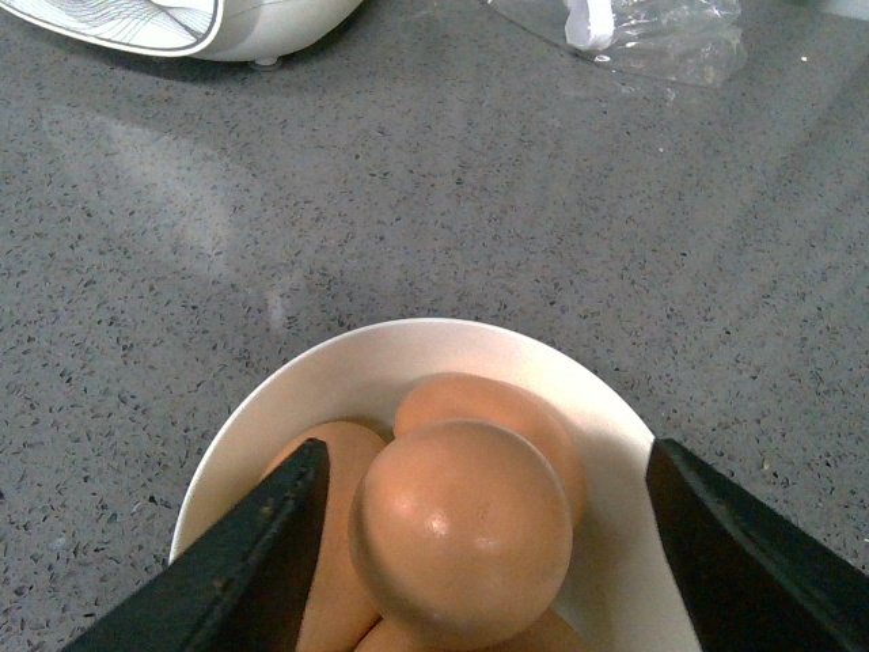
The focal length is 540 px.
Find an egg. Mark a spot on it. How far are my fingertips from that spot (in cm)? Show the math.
Where the fingertips would meet: pixel (478, 454), depth ≈ 10.0 cm
Egg: pixel (463, 530), depth ≈ 8.5 cm
Forward = object depth - fingertip depth = 8.5 - 10.0 = -1.5 cm
Right of the fingertips ≈ -0.4 cm
Down from the fingertips ≈ 0.8 cm
Straight-line distance = sqrt(forward^2 + right^2 + down^2) = sqrt((-1.5)^2 + (-0.4)^2 + 0.8^2) = 1.7 cm
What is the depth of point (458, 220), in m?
0.244
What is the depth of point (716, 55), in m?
0.320
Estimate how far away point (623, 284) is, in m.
0.230
